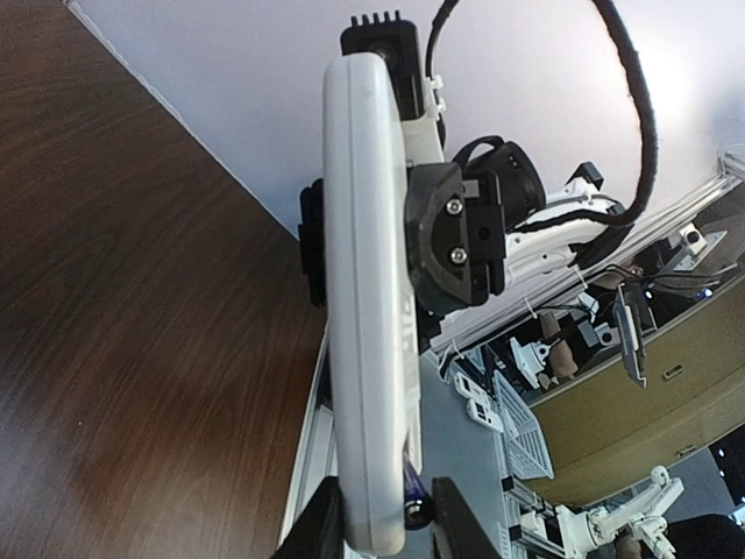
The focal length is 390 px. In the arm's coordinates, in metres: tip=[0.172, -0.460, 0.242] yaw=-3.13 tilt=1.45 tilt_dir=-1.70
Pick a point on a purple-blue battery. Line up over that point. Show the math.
Purple-blue battery: pixel (416, 499)
Spot straight below the gripper: (123, 556)
Gap right in the picture ≈ -0.003 m
Gap up in the picture ≈ -0.007 m (measured in the arm's xy plane; from this camera angle, the point appears above the landing spot)
Picture right, in the arm's axes = (cos(yaw), sin(yaw)) = (cos(-3.13), sin(-3.13)) = (-1.000, -0.012)
Picture up, in the arm's axes = (-sin(yaw), cos(yaw)) = (0.012, -1.000)
Move = gap right * picture right + gap up * picture up = -0.003 * (-1.000, -0.012) + (-0.007) * (0.012, -1.000) = (0.003, 0.007) m
New position = tip + move = (0.172, -0.460) + (0.003, 0.007) = (0.175, -0.453) m
Length of the move = sqrt(0.003^2 + 0.007^2) = 0.008 m
Already lined up (within 0.02 m)? 0.008 < 0.02, so yes
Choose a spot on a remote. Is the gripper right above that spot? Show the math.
Remote: pixel (367, 291)
Spot straight below the gripper: (123, 556)
Gap right in the picture ≈ -0.041 m (measured in the arm's xy plane; from this camera angle, the point appears right of the landing spot)
Gap up in the picture ≈ 0.019 m
Picture right, in the arm's axes = (cos(yaw), sin(yaw)) = (cos(-3.13), sin(-3.13)) = (-1.000, -0.012)
Picture up, in the arm's axes = (-sin(yaw), cos(yaw)) = (0.012, -1.000)
Move = gap right * picture right + gap up * picture up = -0.041 * (-1.000, -0.012) + 0.019 * (0.012, -1.000) = (0.041, -0.019) m
New position = tip + move = (0.172, -0.460) + (0.041, -0.019) = (0.213, -0.479) m
Length of the move = sqrt(0.041^2 + (-0.019)^2) = 0.045 m
Lined up (within 0.02 m)? 0.045 >= 0.02, so no
